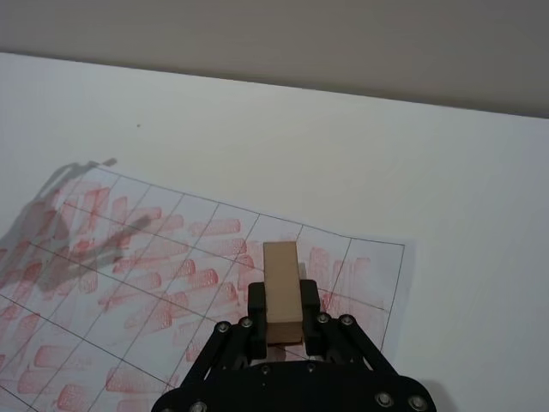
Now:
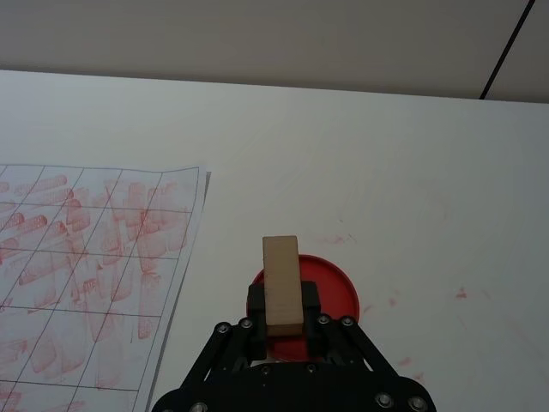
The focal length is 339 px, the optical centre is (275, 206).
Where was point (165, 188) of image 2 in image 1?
[356, 264]
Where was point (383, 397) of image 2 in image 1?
on the gripper
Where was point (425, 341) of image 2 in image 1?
out of view
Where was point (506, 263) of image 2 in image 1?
out of view
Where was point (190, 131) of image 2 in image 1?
[391, 184]
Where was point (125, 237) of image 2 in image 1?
hidden
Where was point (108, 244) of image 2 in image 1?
hidden
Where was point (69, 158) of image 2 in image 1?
[244, 198]
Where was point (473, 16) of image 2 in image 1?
out of view
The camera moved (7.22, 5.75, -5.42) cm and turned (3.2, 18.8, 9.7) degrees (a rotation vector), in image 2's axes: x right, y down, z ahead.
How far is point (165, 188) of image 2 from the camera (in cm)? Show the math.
Same point in image 1: (356, 264)
Lens distortion: small
Without the rotation = (356, 264) rotated by (-3.2, -18.8, -9.7) degrees = (254, 277)
Shift in x = 254 - 165 = 89 px
Pixels from centre = 254 - 275 = -21 px
Depth = (focal length · move right - pixels from centre · move ahead) / shift = (339 · 7.22 - (-21) · (-5.42)) / 89 = (2447.58 - 113.82) / 89 = 2333.76 / 89 = 26.2 cm
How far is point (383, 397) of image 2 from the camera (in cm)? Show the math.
Same point in image 1: it moves with the camera, so can't triangulate
Estimated depth ≈ 9.8 cm
